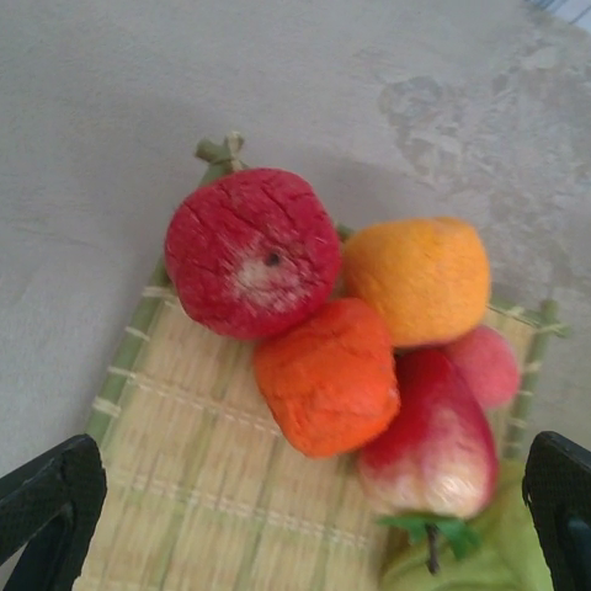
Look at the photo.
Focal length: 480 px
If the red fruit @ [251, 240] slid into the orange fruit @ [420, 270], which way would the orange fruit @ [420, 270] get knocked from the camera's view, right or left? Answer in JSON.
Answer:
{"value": "right"}
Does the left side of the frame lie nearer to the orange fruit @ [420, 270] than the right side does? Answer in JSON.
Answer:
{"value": "no"}
